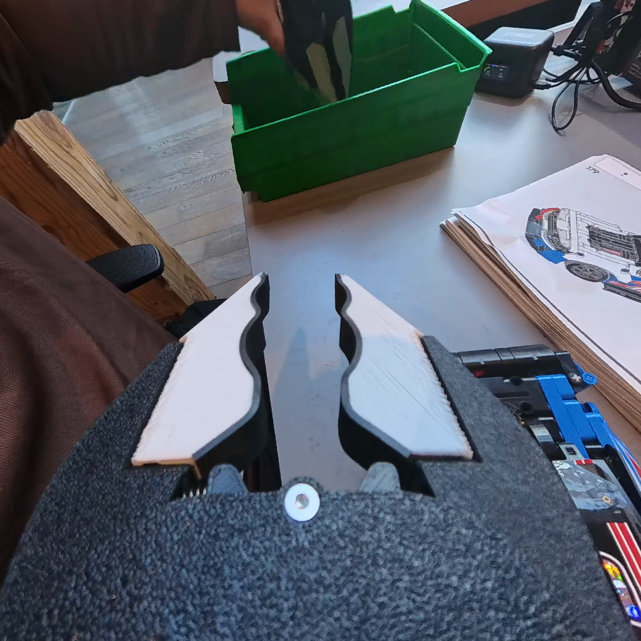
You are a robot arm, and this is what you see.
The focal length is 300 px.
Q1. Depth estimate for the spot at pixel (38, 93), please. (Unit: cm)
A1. 31.0

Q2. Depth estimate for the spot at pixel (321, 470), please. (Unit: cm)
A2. 24.4

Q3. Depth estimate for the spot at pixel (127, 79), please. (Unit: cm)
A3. 34.6

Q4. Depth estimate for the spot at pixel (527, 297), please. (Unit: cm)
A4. 26.8

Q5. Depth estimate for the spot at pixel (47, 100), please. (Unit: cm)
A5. 32.2

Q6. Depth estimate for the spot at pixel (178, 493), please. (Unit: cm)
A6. 5.7

